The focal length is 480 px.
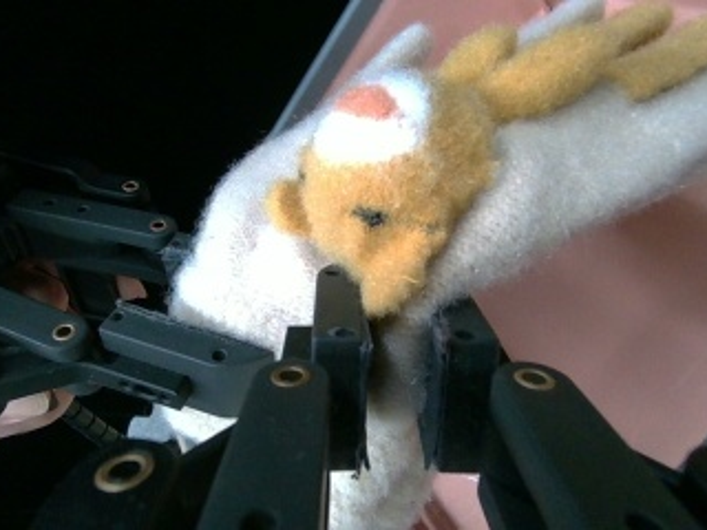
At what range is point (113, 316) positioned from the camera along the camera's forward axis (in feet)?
0.37

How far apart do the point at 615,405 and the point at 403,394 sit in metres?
0.13

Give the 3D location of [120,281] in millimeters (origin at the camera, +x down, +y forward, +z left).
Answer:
(6, 158, 79)

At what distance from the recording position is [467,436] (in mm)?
76

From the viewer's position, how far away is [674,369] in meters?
0.17

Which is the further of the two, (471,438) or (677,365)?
(677,365)

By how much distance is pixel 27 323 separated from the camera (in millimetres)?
106

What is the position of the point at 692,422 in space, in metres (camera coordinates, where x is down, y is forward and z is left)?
(0.053, 0.164, -0.113)

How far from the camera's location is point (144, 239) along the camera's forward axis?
0.14 meters

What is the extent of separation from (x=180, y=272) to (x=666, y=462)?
6.73 inches

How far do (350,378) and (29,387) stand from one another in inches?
3.20

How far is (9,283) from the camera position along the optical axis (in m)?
0.14

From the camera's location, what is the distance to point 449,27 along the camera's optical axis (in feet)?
0.75

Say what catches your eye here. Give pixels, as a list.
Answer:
- glove (398,365)

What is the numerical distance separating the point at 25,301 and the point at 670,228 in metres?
0.21

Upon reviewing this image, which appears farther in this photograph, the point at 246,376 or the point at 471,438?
the point at 246,376

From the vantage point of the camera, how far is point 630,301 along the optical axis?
18.7 cm

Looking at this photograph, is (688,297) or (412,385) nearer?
(412,385)
